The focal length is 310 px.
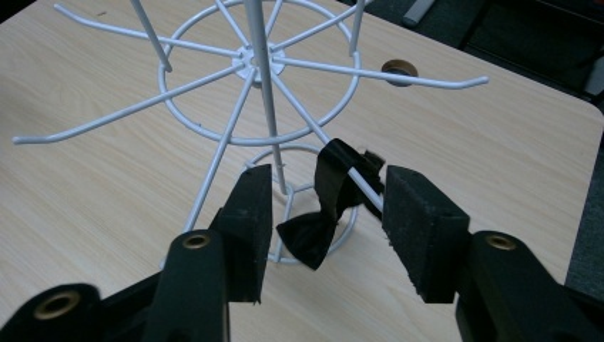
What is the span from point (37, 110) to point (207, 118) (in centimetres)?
22.2

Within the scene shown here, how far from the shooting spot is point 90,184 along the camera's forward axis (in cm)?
34.8

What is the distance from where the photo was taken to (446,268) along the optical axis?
0.245 feet

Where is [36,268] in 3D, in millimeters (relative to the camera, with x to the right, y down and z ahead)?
(-265, 98, 308)

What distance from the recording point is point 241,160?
1.178ft

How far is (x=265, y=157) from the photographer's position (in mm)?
362

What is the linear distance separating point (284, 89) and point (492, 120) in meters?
0.342

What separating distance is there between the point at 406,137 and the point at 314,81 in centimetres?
13.9

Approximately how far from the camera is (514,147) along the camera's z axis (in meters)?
0.362

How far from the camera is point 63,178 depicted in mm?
351

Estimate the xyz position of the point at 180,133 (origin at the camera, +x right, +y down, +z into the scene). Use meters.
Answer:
(-0.147, -0.045, 0.376)

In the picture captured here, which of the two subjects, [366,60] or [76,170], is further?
[366,60]

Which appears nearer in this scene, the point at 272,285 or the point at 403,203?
the point at 403,203

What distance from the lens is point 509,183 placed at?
34.4 cm

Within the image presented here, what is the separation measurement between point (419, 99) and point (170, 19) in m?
0.379

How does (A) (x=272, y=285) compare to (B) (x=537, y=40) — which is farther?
(B) (x=537, y=40)

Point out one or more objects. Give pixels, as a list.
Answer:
- black bow tie (331, 207)

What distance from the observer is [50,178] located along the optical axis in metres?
0.351
